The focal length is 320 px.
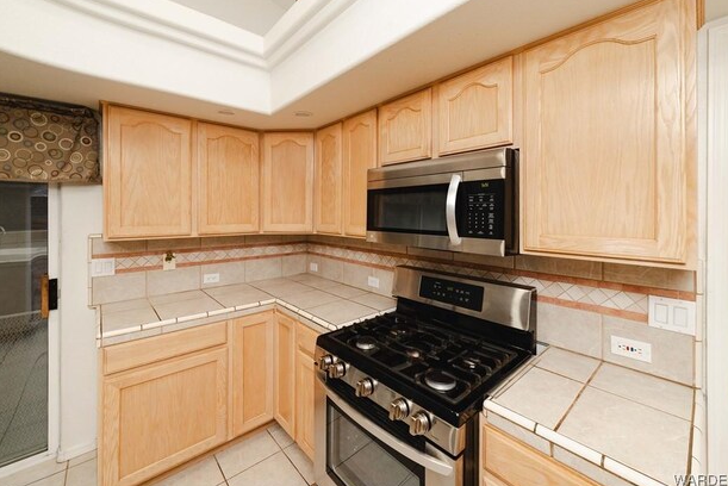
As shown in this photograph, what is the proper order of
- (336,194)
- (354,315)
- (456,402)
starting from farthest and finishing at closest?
(336,194)
(354,315)
(456,402)

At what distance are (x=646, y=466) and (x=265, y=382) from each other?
188cm

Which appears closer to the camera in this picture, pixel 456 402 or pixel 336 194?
pixel 456 402

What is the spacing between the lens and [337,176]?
213 centimetres

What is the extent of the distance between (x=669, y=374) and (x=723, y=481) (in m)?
0.37

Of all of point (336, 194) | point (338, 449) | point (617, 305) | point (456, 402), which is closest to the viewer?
point (456, 402)

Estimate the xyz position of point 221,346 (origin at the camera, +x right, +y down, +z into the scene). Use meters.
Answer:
(-0.84, 0.61, 1.85)

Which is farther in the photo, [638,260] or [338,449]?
[338,449]

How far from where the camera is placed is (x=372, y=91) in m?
1.61

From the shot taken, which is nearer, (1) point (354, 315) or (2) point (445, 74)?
(2) point (445, 74)

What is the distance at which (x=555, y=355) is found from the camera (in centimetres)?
132

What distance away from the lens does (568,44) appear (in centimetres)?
110

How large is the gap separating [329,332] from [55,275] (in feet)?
5.58

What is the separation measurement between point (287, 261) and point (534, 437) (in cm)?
225

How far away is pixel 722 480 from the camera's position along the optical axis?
3.56ft

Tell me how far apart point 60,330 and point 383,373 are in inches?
79.5

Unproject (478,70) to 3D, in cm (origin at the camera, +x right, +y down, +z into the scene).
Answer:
(48, -73, 133)

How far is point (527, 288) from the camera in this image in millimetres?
1357

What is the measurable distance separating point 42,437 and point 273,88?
2.48 metres

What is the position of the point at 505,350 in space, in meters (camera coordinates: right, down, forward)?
(0.59, 0.45, 1.34)

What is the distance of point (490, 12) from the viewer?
101 cm

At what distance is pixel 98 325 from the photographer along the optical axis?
5.22 ft

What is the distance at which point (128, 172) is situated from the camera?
1.78 meters
